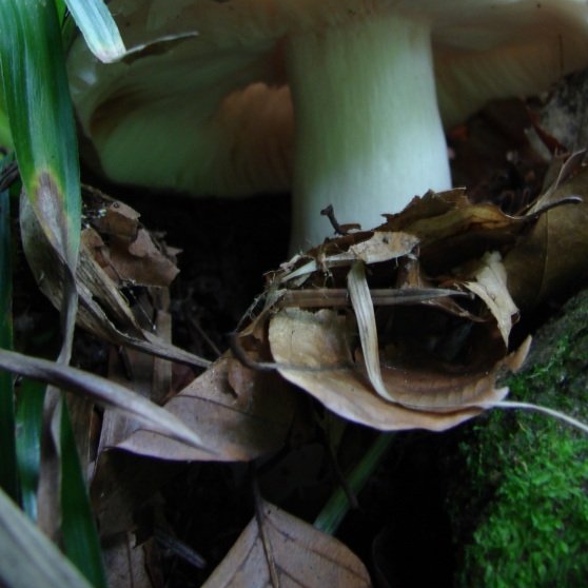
The z-distance from the camera to the mushroom is 17.9 centimetres.
From the viewpoint of this photo, the mushroom stem is 18.1 centimetres away.
The distance of the curled dry leaf seen at (399, 316) from the mushroom seen at (330, 37) is about 5.7 centimetres.
